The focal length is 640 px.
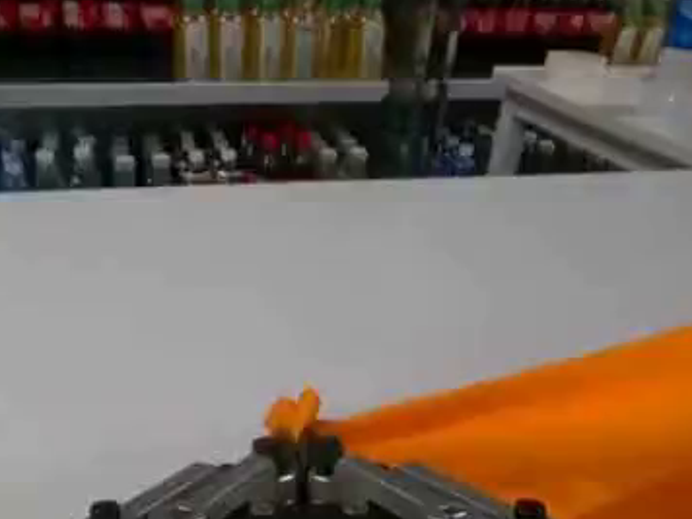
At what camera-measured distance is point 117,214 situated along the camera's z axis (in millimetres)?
511

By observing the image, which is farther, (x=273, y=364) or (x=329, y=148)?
(x=329, y=148)

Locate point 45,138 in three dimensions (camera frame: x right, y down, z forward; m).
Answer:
(-0.613, -0.247, 1.248)

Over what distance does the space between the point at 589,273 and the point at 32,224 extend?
1.413 feet

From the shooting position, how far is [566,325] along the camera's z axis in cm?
43.7

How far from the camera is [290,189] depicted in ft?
1.970

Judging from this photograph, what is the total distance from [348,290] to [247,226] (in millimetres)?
121

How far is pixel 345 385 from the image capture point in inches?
13.79

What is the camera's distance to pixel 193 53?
121.0cm

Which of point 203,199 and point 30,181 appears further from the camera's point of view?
point 30,181

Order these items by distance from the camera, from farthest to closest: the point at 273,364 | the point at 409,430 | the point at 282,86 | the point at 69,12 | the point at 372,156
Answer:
the point at 372,156 > the point at 282,86 > the point at 69,12 > the point at 273,364 > the point at 409,430

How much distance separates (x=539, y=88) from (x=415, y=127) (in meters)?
0.266

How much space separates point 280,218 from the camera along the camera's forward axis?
53.7 centimetres

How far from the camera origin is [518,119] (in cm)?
130.1

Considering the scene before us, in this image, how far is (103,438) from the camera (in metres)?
0.289

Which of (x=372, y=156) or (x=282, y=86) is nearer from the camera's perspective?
(x=282, y=86)

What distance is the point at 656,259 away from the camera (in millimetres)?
543

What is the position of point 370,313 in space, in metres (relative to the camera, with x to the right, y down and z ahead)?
(0.014, 0.035, 0.421)

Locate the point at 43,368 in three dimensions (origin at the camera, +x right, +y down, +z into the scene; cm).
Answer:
(-16.5, 5.9, 33.0)

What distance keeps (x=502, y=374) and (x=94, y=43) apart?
1.061m

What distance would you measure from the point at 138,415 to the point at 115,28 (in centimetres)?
102.2

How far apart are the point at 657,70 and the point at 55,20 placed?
98.7 cm

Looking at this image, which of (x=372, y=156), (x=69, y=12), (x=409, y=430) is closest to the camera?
(x=409, y=430)
